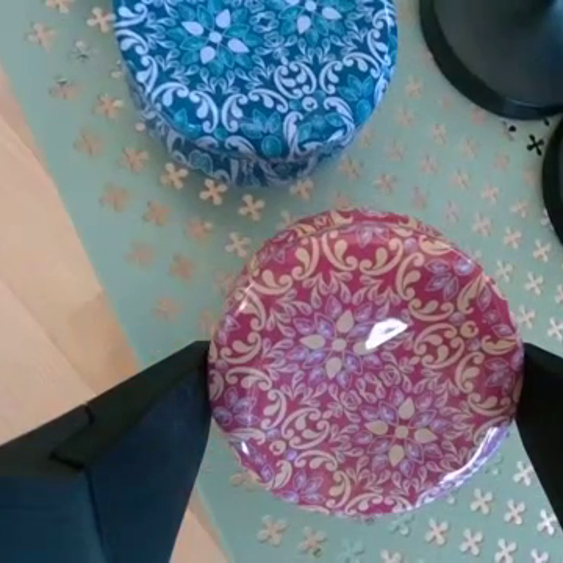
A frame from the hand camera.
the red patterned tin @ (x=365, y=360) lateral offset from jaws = 2 mm left
